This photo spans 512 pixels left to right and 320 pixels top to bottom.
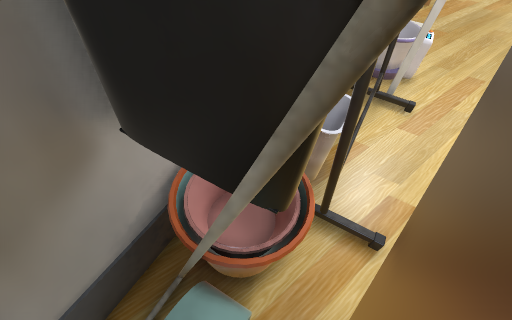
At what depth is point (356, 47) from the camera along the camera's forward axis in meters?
0.083

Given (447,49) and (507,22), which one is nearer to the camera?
(447,49)

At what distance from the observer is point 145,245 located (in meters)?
0.618

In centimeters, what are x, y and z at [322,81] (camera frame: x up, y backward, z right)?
(3.1, -9.7, 2.6)

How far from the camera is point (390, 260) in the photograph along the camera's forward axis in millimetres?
186

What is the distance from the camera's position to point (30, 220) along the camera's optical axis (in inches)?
13.47

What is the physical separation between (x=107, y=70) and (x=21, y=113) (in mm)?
112

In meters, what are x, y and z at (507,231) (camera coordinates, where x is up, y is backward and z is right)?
(-0.016, -0.057, 0.058)

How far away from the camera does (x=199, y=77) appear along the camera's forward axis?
8.34 inches

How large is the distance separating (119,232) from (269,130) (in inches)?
18.36

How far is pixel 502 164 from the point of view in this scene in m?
0.069

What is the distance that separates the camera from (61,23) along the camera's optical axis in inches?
10.99

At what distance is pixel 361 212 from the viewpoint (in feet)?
2.743

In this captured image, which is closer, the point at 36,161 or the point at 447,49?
the point at 36,161

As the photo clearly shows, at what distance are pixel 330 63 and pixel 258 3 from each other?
82 millimetres

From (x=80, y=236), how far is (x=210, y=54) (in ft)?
1.385

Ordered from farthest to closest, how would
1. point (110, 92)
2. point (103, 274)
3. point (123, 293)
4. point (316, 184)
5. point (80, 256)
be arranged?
point (316, 184) > point (123, 293) > point (103, 274) > point (80, 256) > point (110, 92)

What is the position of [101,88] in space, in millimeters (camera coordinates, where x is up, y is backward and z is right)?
(102, -353, -220)

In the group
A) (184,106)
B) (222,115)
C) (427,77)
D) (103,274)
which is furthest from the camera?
(427,77)

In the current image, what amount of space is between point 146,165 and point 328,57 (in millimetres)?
487

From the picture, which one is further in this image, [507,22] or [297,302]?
[507,22]

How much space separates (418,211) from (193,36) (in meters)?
0.194

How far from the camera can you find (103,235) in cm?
48.2
